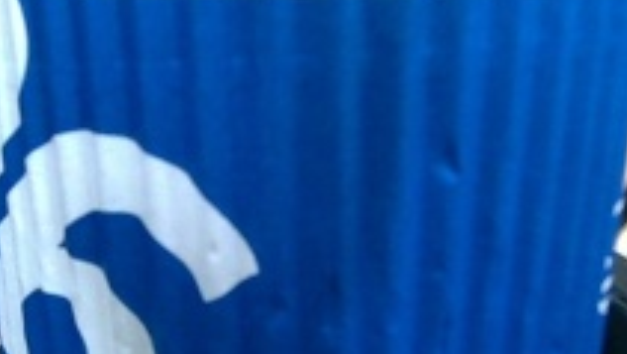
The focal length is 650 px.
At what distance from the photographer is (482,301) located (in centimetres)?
5.5

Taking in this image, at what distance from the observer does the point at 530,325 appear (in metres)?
0.058

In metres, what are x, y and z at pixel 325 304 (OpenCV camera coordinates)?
(0.001, 0.010, 0.051)

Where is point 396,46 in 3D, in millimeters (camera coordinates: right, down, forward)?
(6, -9, 47)

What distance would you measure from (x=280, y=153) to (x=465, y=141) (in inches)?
0.55

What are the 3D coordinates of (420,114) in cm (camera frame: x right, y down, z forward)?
(0.8, -0.4, 4.9)

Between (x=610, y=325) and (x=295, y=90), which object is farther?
(x=610, y=325)

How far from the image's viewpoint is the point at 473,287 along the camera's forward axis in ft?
0.178

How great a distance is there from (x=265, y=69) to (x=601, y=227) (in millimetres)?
36

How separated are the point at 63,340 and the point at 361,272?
0.090 feet

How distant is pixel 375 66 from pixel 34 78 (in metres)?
0.027

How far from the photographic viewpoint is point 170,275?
51 mm

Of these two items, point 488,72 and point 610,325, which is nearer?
point 488,72

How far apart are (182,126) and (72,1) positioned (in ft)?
0.041

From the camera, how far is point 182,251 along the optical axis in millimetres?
50

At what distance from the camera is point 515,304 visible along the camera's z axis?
57 millimetres

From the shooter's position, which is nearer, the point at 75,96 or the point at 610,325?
the point at 75,96

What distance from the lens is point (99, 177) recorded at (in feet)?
0.164

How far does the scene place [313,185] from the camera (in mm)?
49

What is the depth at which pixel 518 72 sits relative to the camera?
0.168 ft
